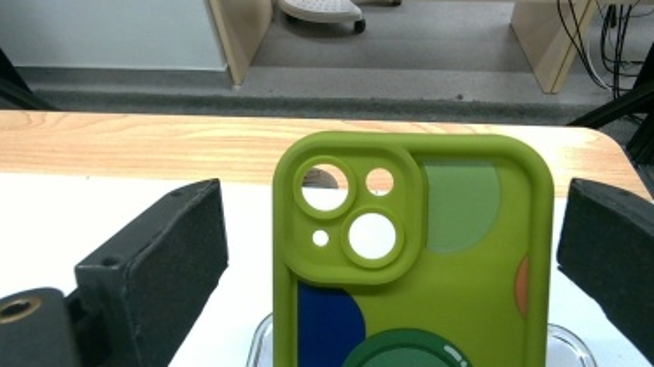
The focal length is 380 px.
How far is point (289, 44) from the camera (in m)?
1.688
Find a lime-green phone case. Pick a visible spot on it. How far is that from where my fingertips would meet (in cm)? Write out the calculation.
Where the fingertips would meet: pixel (389, 192), depth ≈ 11.2 cm
Lime-green phone case: pixel (413, 268), depth ≈ 9.8 cm
Ahead = object depth - fingertip depth = 9.8 - 11.2 = -1.4 cm
Right of the fingertips ≈ 0.5 cm
Down from the fingertips ≈ 1.9 cm
Total distance = √(ahead² + right² + down²) = √((-1.4)² + 0.5² + 1.9²) = 2.4 cm
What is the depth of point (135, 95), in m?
1.431
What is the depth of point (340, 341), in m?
0.101
